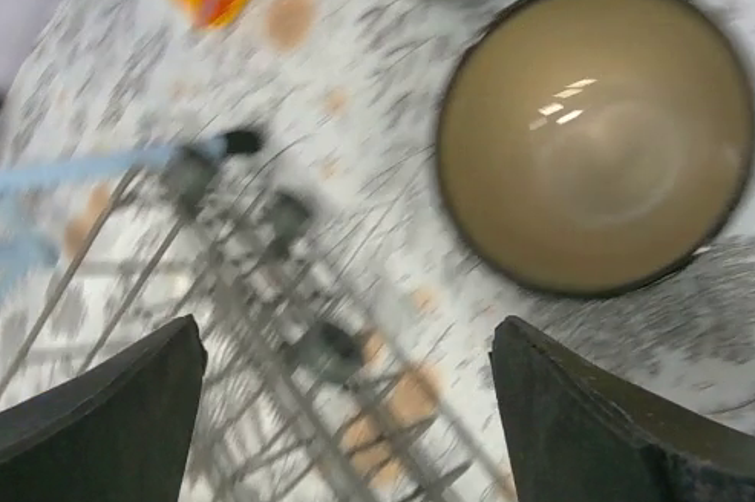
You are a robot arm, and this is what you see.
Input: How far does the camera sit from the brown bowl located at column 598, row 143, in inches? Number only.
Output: 11.8
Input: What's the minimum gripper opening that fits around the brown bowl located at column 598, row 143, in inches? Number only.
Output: 4.6
